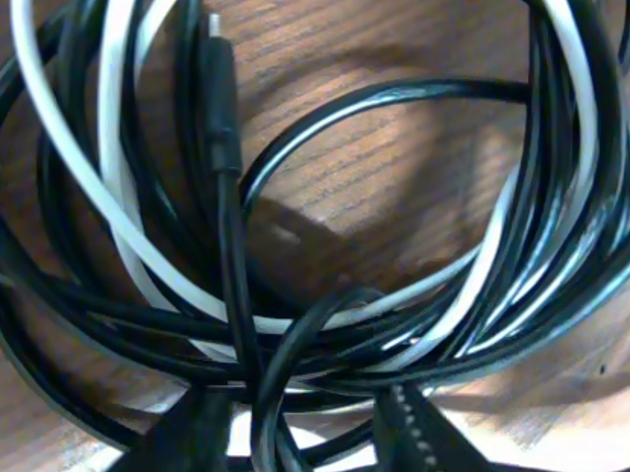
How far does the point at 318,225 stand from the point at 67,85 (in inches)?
2.34

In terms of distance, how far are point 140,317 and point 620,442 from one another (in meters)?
0.16

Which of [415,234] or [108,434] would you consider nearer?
[108,434]

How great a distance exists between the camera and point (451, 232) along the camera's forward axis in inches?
5.12

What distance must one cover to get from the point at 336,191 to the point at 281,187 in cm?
1.3

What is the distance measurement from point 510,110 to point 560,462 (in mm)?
108

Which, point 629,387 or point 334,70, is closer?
point 334,70

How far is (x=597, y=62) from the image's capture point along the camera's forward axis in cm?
9.6

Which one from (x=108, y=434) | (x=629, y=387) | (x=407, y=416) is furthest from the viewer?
(x=629, y=387)

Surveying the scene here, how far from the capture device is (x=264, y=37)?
10.8cm

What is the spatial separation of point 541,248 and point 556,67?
0.04 m

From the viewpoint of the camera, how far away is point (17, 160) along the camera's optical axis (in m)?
0.10

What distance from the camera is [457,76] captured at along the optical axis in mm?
116

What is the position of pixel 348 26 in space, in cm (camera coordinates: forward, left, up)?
(11.4, -0.8, 4.8)

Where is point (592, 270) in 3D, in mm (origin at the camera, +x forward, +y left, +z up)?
(98, -55, -7)

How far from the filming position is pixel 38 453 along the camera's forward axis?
101mm

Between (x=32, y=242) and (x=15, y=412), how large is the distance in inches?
1.39

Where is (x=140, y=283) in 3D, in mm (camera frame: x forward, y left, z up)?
(93, 33, -9)

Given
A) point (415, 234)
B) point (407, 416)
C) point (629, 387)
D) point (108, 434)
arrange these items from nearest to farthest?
point (407, 416)
point (108, 434)
point (415, 234)
point (629, 387)

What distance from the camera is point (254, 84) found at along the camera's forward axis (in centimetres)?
10.8

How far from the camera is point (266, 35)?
4.26 inches

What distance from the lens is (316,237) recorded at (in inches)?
4.63

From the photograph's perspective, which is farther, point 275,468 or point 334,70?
point 334,70
